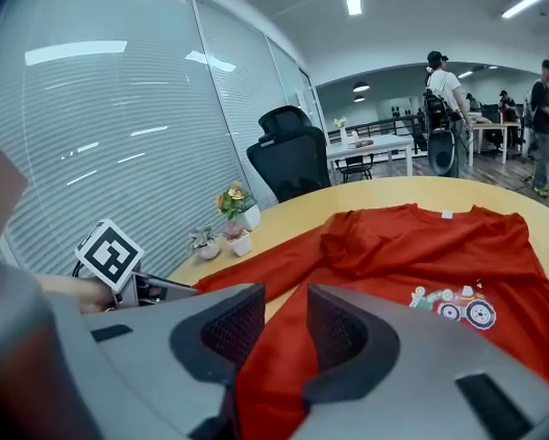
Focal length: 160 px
Please tell me the depth of the point at (314, 201) as seen from the camera.
1. 84 centimeters
2. 54 centimeters
3. 35 centimeters
4. 23 centimeters
2
Please tell me the depth of the point at (357, 269) as seen from the camera.
1. 13 centimeters
2. 51 centimeters
3. 32 centimeters
4. 20 centimeters
4
Please tell me the depth of the point at (373, 230) as seen from the camera.
1. 11 centimeters
2. 7 centimeters
3. 17 centimeters
4. 27 centimeters
4
Please tell me the depth of the point at (424, 253) as seen from the camera.
1. 107 centimeters
2. 31 centimeters
3. 16 centimeters
4. 57 centimeters
3
Please tell me the depth of the point at (251, 95) as seen from the camera.
1. 101 centimeters
2. 69 centimeters
3. 48 centimeters
1
Please tell me the depth of the point at (247, 86) as seen from the camera.
1. 34 centimeters
2. 57 centimeters
3. 96 centimeters
3
Give me the range from the camera to the point at (233, 262).
1. 37 centimeters
2. 19 centimeters
3. 10 centimeters
1
